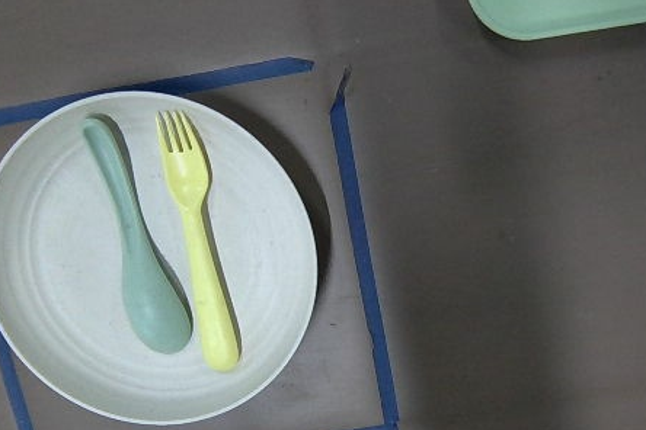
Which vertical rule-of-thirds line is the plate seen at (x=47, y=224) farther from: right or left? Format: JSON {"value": "right"}
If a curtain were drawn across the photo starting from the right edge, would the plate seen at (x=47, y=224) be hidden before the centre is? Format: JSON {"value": "no"}
